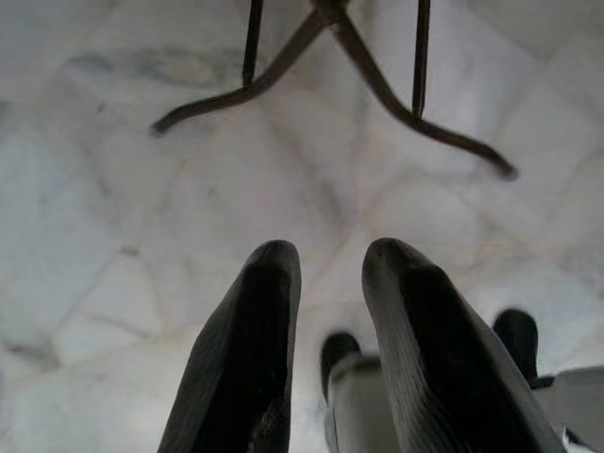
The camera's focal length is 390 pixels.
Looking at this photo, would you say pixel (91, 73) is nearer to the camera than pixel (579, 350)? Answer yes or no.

no

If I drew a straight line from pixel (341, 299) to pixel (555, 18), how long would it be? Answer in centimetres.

75.7 cm

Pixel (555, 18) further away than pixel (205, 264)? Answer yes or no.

yes

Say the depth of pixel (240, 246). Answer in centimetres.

67.6 cm

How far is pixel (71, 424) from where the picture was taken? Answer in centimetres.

65.4 cm

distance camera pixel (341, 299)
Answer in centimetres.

66.0 cm

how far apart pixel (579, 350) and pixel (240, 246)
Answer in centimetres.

60.1 cm

